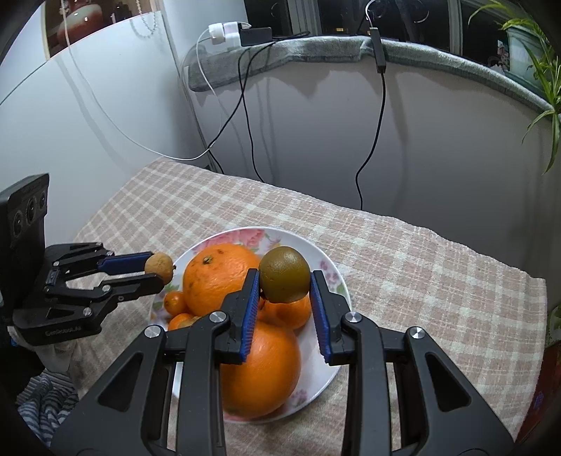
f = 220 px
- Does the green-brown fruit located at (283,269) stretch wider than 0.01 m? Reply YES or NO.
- YES.
